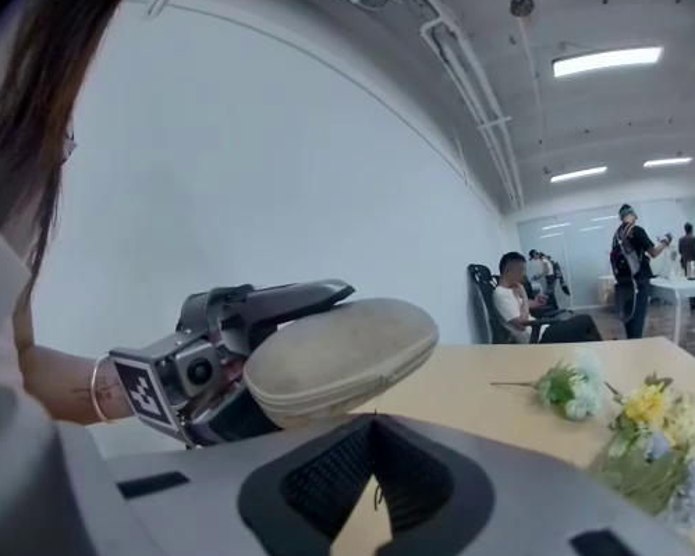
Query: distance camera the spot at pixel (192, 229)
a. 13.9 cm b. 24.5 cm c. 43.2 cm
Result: c
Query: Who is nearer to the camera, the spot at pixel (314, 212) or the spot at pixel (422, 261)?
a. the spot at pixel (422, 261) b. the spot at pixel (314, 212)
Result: b
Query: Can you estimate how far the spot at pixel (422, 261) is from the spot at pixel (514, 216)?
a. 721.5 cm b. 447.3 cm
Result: b
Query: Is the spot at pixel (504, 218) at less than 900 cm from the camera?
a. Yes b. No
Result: a
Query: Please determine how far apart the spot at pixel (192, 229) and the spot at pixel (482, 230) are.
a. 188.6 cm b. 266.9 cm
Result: b
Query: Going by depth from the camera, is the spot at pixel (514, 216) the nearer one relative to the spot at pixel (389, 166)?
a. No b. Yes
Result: a
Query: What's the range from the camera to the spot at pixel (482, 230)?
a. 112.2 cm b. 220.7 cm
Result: b
